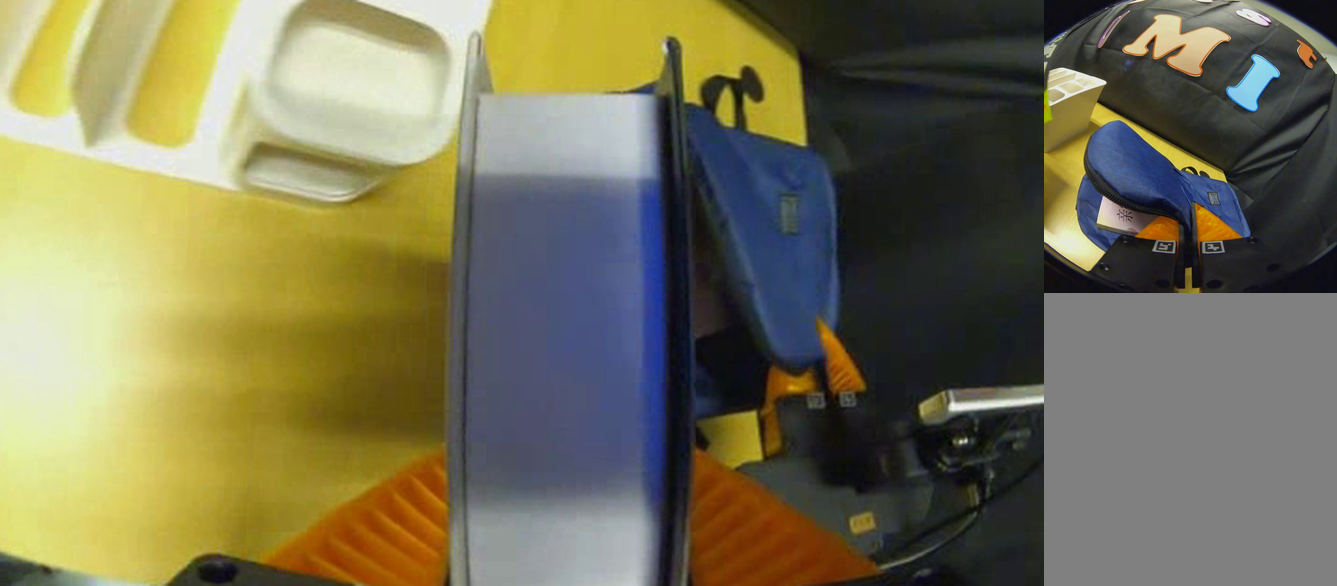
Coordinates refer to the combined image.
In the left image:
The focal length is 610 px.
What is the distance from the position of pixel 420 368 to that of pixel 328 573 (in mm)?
350

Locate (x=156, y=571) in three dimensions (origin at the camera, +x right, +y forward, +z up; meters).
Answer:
(-0.251, 0.312, -0.228)

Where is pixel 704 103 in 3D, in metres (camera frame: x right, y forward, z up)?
(0.212, 0.639, 0.248)

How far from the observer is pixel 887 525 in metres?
0.301

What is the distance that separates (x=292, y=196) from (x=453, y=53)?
0.168 meters

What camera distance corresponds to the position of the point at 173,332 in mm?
335

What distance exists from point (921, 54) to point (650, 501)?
0.898 meters

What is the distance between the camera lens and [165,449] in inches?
12.95

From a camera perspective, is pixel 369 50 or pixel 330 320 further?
pixel 330 320

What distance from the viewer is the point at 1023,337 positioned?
0.700m

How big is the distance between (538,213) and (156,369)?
334 millimetres

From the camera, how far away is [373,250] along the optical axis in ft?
1.366

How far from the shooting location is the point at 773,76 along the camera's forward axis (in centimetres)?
74.0

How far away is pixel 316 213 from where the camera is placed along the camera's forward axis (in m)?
0.392

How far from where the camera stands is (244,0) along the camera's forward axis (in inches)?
13.85

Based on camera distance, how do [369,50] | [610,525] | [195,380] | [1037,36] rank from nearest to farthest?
[610,525] < [369,50] < [195,380] < [1037,36]

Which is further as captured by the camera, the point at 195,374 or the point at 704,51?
the point at 704,51
